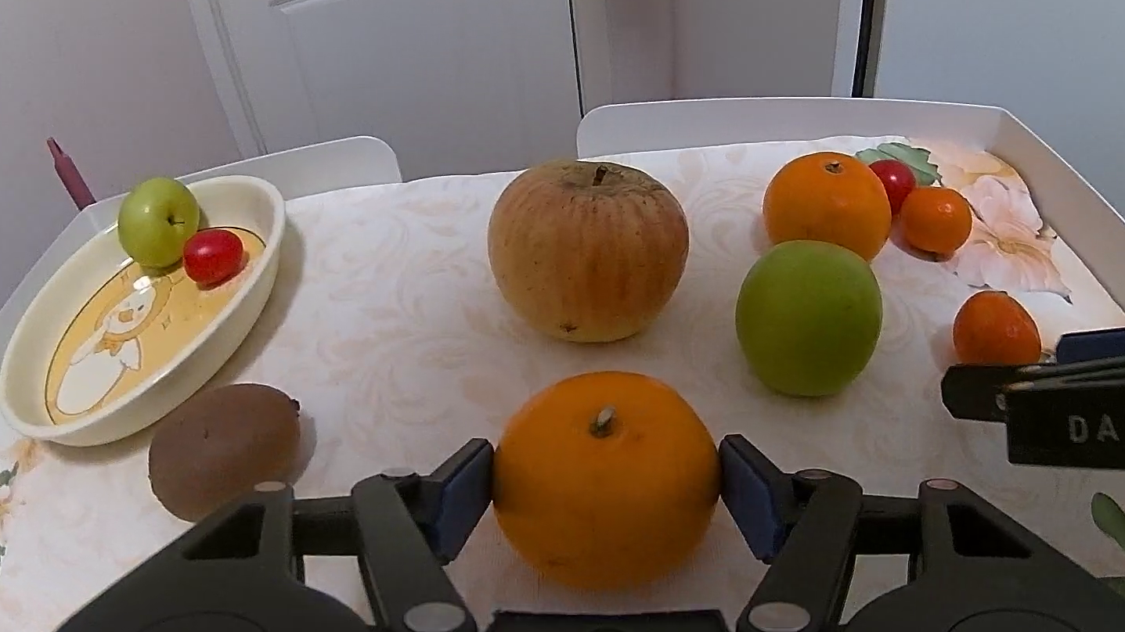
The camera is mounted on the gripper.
As the camera sees it, on which side, left or right, is the kiwi free to be touched without a sideways swipe also catching the green fruit at pixel (808, 317)? Answer in JSON. -> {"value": "left"}
Suppose a leash fixed at the camera lets a toy go as far as the big apple at pixel (587, 249) at most. Could the toy get to the orange at pixel (607, 476)? Answer in JSON. -> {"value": "yes"}
If the arm drove the camera straight at either of the small green apple at pixel (157, 220) or the orange at pixel (607, 476) at the same speed, which would leave more time to stop before impact? Answer in JSON. -> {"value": "the small green apple"}
If you average the pixel positions of the orange at pixel (607, 476) and the kiwi, is the result to the right or left of the kiwi? Answer in JSON. -> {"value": "right"}
Which way would a fan aimed from the green fruit at pixel (808, 317) at the big apple at pixel (587, 249) push the air, right or left as seen by the camera? Answer in JSON. -> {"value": "left"}
Suppose the frame were flipped horizontally; would the small mandarin at pixel (937, 220) then be leftward of the big apple at pixel (587, 249)? Answer in JSON. -> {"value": "yes"}
